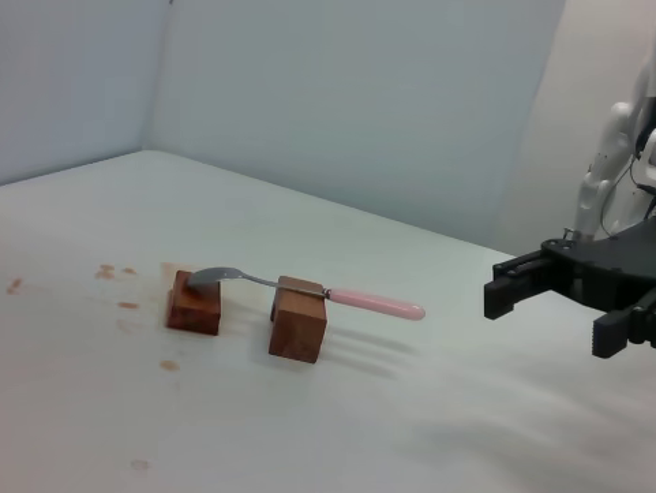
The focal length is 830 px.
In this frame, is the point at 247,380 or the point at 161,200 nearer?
the point at 247,380

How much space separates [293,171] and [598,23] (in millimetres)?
985

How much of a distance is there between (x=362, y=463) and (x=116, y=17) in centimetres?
59.1

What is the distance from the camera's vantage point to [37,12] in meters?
0.700

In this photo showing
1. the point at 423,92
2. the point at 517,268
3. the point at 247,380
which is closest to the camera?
the point at 517,268

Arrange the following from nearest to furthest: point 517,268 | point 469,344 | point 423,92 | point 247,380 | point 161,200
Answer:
1. point 517,268
2. point 247,380
3. point 469,344
4. point 161,200
5. point 423,92

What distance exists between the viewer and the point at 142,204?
2.515 ft

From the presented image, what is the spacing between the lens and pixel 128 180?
2.741 feet

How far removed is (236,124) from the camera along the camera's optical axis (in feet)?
3.219

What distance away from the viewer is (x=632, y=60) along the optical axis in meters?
1.700

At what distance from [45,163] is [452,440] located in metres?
0.498

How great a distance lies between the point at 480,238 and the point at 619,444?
1.489 feet

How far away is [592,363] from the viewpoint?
0.640 m

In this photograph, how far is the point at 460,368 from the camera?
0.570 metres

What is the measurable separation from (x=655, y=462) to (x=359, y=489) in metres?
0.206

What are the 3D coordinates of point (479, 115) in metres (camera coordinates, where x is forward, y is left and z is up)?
(0.924, -0.166, 0.144)

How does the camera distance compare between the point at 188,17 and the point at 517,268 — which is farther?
the point at 188,17

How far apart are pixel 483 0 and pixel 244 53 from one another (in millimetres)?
272

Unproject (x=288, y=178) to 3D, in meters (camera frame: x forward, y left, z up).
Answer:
(0.981, 0.047, 0.081)

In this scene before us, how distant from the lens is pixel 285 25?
3.101 feet

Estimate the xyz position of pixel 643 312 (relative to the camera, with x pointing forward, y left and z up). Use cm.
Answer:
(37.8, -13.8, -2.9)

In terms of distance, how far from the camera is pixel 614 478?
47.2 centimetres

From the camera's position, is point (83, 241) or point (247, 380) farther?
point (83, 241)
